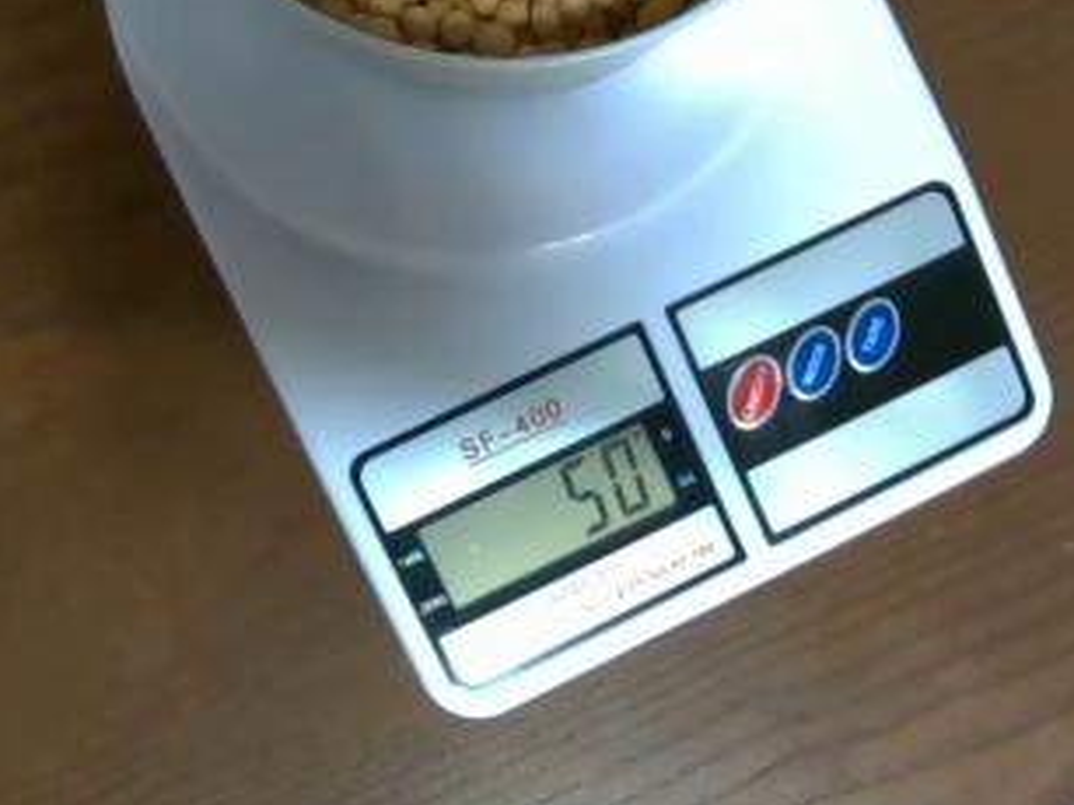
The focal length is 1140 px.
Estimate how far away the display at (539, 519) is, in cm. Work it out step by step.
True span ≈ 5.1 cm
Edge pixels: (438, 569), (658, 462)
Apparent span = √((658 - 438)² + (569 - 462)²) = 245 px
Depth = focal length × true span / apparent span = 1140 × 5.1 / 245 = 23.7 cm
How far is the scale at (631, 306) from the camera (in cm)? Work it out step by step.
True span ≈ 15.0 cm
Edge pixels: (246, 320), (885, 10)
Apparent span = √((885 - 246)² + (320 - 10)²) = 710 px
Depth = focal length × true span / apparent span = 1140 × 15.0 / 710 = 24.1 cm
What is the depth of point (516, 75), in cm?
18.3
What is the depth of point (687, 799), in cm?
25.6
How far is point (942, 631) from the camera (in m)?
0.262
